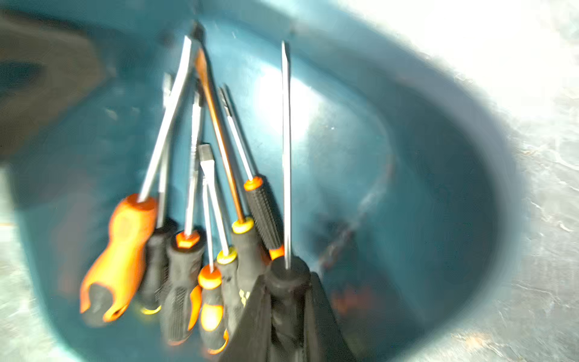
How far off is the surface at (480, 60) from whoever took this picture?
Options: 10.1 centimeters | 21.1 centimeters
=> 10.1 centimeters
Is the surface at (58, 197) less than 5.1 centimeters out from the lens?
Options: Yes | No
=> No
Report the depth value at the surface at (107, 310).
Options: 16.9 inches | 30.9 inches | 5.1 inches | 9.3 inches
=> 5.1 inches
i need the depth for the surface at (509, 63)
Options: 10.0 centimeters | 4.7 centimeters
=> 10.0 centimeters
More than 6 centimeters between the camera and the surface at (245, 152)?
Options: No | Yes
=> Yes
